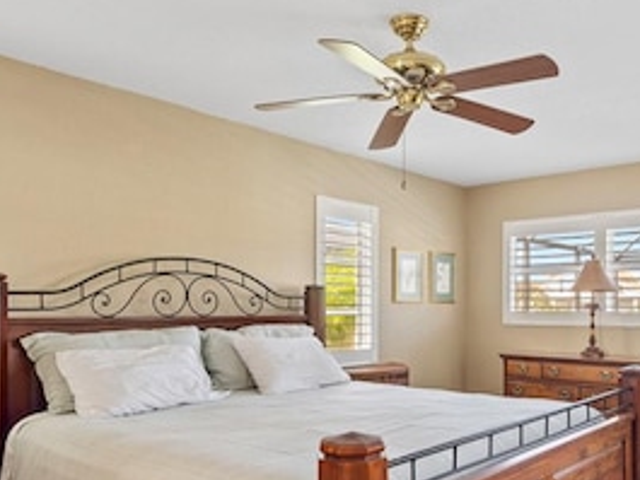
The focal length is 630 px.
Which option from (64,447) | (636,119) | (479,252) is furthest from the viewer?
(479,252)

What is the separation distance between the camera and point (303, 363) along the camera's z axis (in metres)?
3.87

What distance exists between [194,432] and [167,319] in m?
1.60

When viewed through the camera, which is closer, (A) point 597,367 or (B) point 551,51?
(B) point 551,51

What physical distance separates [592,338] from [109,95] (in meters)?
4.07

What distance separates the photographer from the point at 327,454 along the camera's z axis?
1.51 meters

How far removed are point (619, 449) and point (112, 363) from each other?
253cm

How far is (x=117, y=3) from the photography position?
296 cm

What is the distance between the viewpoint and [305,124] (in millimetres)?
4640

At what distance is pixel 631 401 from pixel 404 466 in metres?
1.72

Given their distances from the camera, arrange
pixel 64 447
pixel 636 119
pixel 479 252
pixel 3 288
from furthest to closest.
pixel 479 252, pixel 636 119, pixel 3 288, pixel 64 447

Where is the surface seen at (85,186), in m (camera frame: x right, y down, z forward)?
(-1.28, -0.27, 3.91)

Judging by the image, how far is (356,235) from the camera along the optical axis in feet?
17.7

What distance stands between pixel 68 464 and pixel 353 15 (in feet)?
7.23

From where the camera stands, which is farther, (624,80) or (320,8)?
(624,80)

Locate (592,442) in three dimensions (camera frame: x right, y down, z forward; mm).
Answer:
(1243, 921, 2620)

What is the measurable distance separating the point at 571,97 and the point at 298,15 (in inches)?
70.8

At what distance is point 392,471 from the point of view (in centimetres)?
194

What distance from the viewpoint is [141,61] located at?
3.63 meters

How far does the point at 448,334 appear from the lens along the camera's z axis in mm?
6163

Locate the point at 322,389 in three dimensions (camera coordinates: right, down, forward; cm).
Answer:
(4, 93, 383)

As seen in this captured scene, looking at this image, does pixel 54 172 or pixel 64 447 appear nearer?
pixel 64 447

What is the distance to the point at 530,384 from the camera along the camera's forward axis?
203 inches
